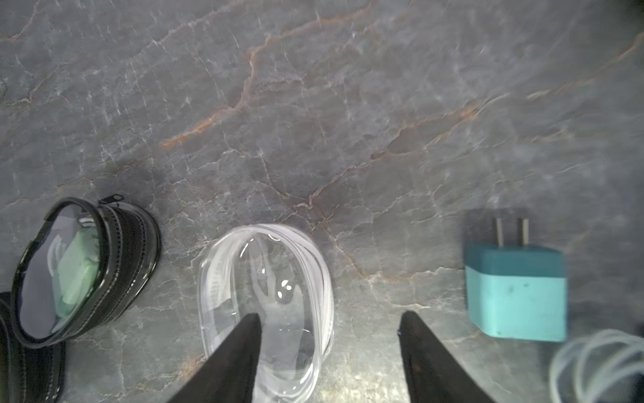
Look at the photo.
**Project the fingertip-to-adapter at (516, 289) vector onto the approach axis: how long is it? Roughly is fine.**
0.03 m.

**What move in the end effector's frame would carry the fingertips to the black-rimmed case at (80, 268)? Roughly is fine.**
0.17 m to the left, 0.02 m down, 0.06 m forward.

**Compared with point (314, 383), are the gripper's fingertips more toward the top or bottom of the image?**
Top.

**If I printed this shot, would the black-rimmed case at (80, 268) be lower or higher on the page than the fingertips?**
Higher.

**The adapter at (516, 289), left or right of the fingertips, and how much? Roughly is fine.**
0.10 m to the right.

